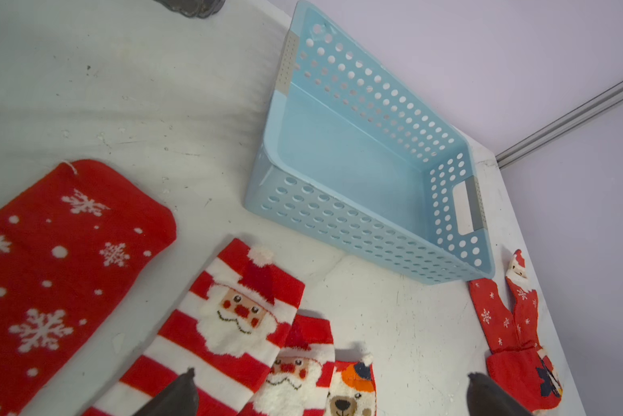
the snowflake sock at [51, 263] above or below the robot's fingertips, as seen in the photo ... above
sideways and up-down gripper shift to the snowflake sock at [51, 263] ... 17.0 cm left / 0.1 cm up
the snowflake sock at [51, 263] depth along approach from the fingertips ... 7.5 cm
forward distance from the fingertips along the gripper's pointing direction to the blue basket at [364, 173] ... 30.4 cm
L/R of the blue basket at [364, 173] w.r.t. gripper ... right
